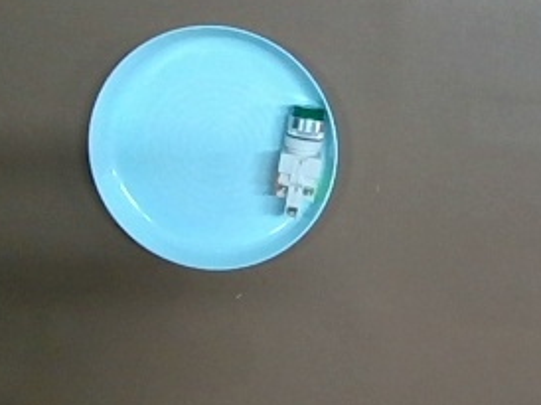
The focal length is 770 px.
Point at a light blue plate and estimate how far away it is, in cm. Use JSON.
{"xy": [188, 119], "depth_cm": 57.9}
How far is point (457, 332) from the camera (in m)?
0.621
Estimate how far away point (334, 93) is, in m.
0.580
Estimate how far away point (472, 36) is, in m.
0.573
